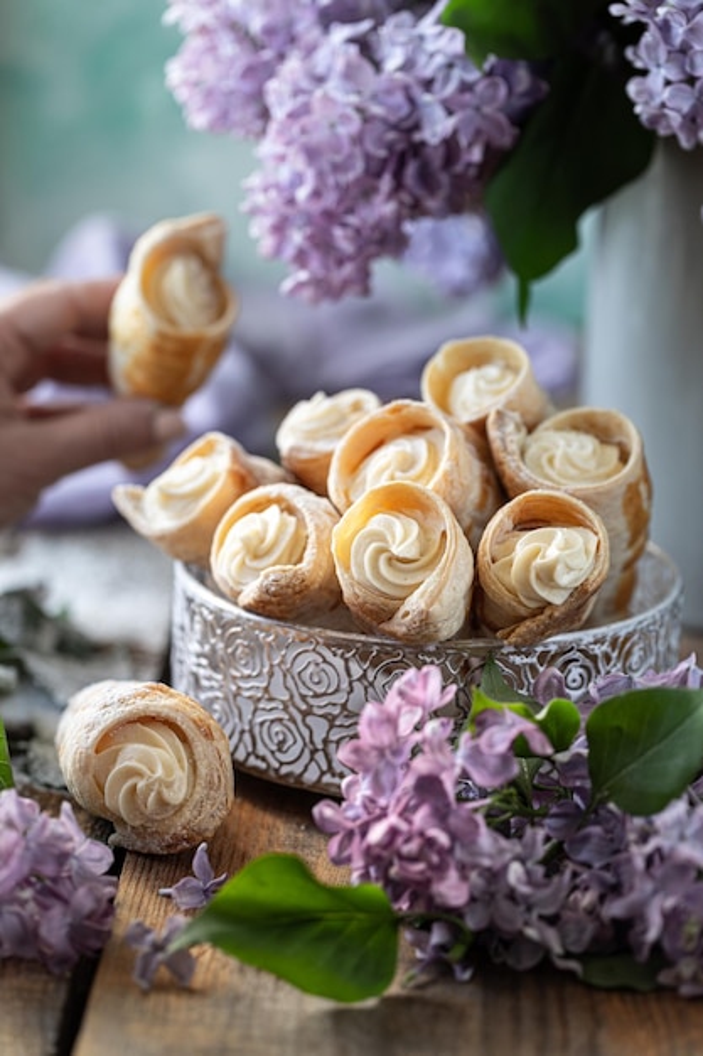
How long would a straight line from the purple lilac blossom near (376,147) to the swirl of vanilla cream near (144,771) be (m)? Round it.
0.24
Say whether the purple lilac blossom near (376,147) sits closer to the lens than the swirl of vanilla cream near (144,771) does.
Nope.
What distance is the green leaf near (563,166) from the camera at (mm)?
822
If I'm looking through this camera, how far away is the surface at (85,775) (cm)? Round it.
67
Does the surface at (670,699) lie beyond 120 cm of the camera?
Nope.
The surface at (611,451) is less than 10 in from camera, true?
Nope.
